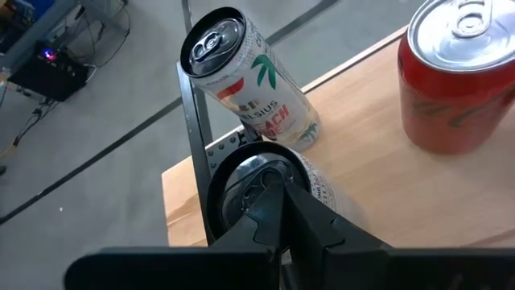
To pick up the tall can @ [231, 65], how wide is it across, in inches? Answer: Around 2.0 inches
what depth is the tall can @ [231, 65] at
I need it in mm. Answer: Around 158 millimetres
